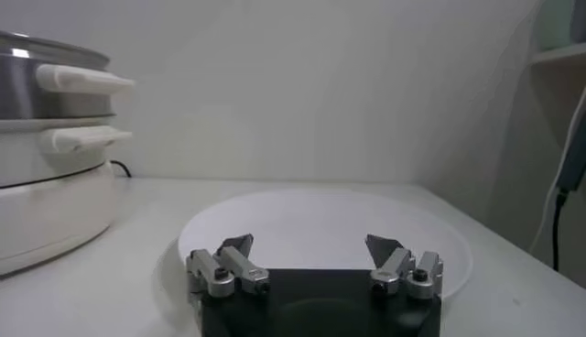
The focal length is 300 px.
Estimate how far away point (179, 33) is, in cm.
61.2
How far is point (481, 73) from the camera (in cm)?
63.0
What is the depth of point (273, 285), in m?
0.150
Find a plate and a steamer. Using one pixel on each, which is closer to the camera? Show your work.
Plate: pixel (320, 224), depth: about 42.8 cm
Steamer: pixel (54, 184), depth: about 30.5 cm
Depths: 30.5 < 42.8
Closer to the camera: steamer
